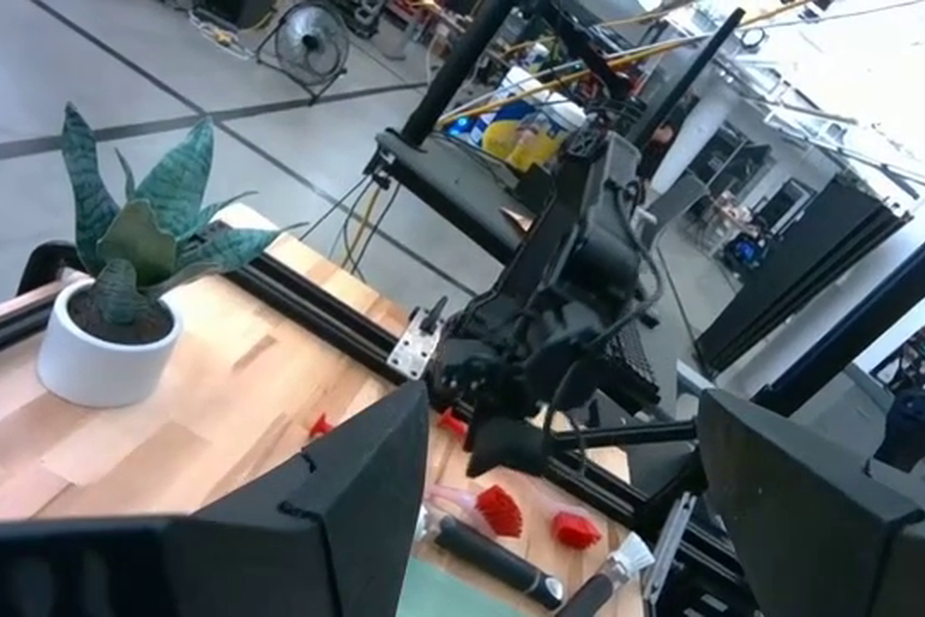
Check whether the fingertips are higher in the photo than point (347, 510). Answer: Yes.
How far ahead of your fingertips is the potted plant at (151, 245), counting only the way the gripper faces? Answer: 0.305 m in the pointing direction.
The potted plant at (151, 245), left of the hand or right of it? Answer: Easy: left.
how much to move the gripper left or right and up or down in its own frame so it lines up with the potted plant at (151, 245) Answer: Go 0.286 m left and 0.037 m down.
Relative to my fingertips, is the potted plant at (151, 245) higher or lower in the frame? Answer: In the frame, the potted plant at (151, 245) appears higher than the fingertips.
